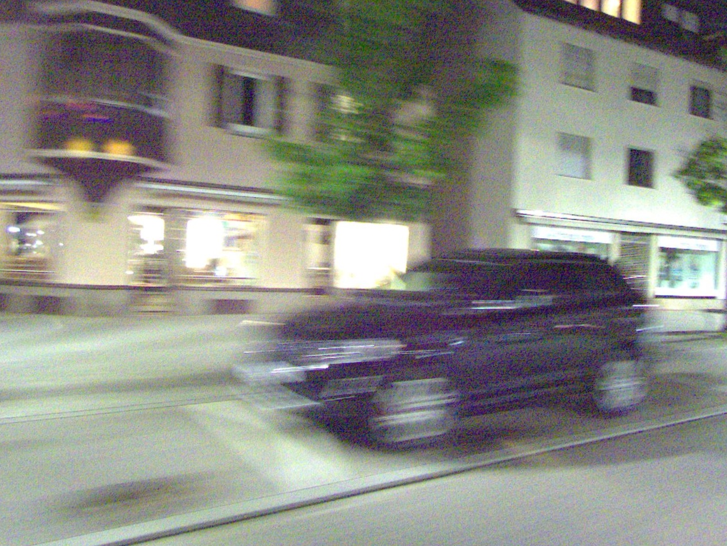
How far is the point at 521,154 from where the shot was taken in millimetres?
18811

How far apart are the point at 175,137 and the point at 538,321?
1037 cm

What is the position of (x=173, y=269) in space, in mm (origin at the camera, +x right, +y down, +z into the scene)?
(-4673, -90, 13487)

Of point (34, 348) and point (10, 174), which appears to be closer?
point (34, 348)

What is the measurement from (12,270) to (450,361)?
467 inches

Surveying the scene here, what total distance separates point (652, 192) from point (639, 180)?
32.4 inches

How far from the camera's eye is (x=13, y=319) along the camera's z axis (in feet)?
32.5

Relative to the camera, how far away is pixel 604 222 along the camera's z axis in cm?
2080

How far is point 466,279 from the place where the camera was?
206 inches

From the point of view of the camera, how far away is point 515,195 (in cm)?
1881

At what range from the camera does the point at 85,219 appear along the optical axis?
40.1 ft

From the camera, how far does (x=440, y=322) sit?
494cm

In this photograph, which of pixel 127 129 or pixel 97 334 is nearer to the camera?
pixel 97 334

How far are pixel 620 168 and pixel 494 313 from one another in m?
18.4

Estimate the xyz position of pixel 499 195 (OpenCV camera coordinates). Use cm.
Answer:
(442, -245, 1919)

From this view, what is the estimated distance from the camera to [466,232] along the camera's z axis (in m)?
20.5

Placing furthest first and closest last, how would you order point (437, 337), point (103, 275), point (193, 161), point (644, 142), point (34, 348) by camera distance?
point (644, 142), point (193, 161), point (103, 275), point (34, 348), point (437, 337)

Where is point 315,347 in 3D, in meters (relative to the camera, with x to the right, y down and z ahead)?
(-0.40, 0.58, 4.60)

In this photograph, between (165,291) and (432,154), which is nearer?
(432,154)

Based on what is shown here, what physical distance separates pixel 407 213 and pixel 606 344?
9.90ft

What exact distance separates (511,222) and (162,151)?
1128cm

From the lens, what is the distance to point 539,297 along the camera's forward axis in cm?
560

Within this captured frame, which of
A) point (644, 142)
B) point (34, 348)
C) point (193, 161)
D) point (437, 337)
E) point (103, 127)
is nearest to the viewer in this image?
point (437, 337)
